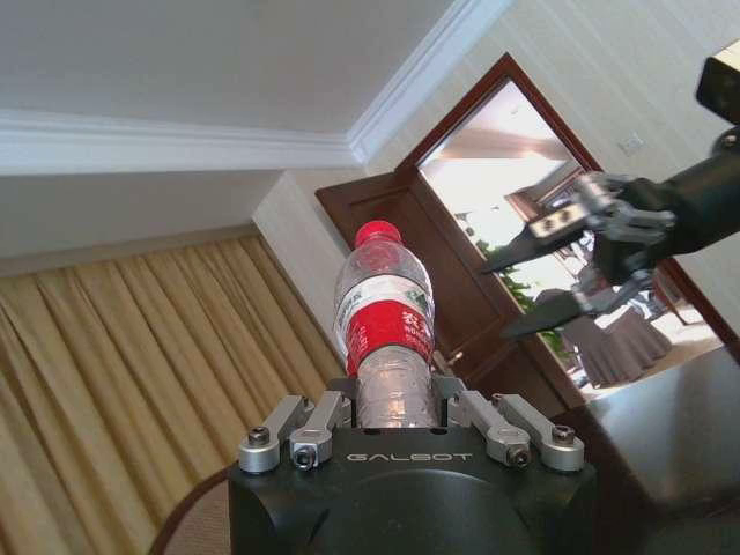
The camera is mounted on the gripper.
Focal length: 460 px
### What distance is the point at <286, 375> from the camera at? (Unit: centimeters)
That's 240.8 cm.

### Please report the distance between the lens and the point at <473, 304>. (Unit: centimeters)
It's 235.8 cm away.

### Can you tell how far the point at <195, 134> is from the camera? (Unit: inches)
It's 78.9 in away.

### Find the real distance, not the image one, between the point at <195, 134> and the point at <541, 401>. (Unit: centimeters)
Roughly 203.1 cm in a straight line.

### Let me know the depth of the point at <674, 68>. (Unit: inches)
Somewhere near 70.4 in.

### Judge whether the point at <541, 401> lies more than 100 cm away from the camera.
Yes

